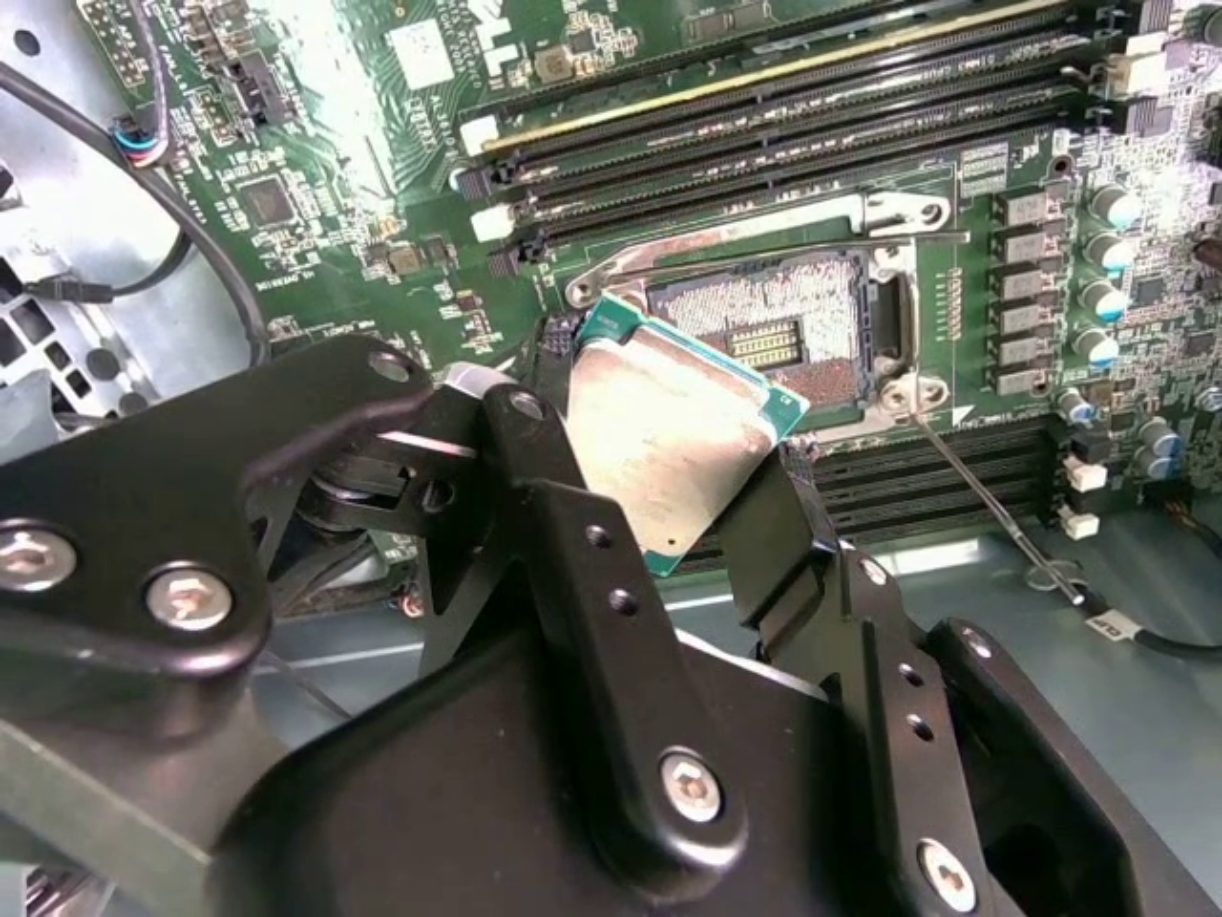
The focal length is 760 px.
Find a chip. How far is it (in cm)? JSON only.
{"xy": [264, 199], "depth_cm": 19.7}
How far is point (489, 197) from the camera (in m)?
0.191
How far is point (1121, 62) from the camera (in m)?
0.161
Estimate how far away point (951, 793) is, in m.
0.078
